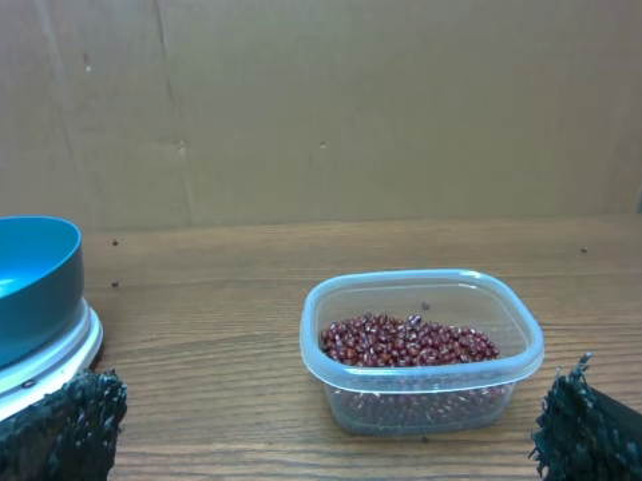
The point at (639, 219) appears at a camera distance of 23.7 in.
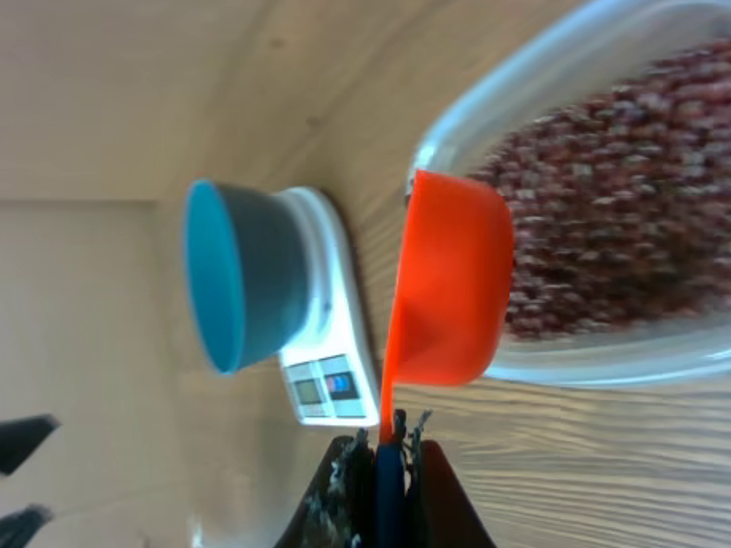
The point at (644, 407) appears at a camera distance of 9.0 in.
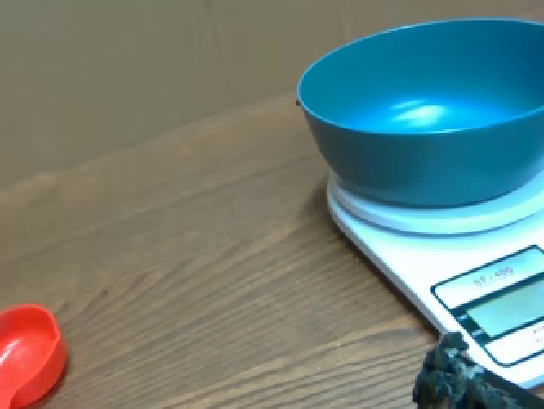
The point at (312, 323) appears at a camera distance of 12.9 in.
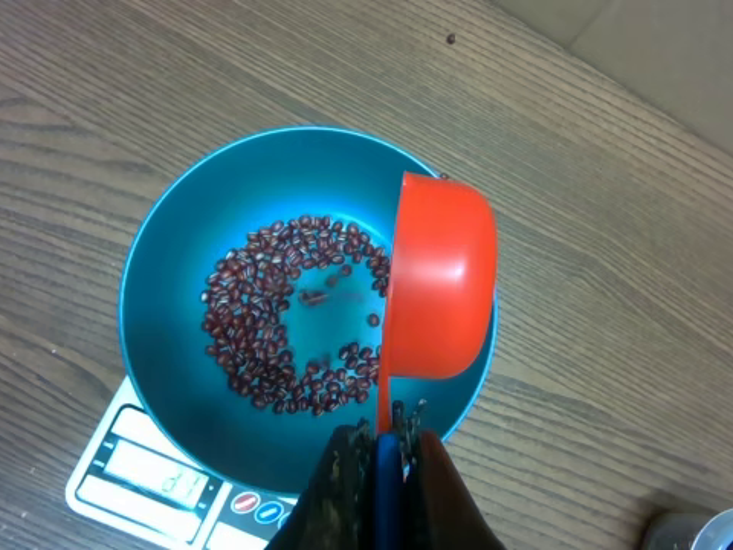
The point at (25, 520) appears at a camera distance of 11.1 in.
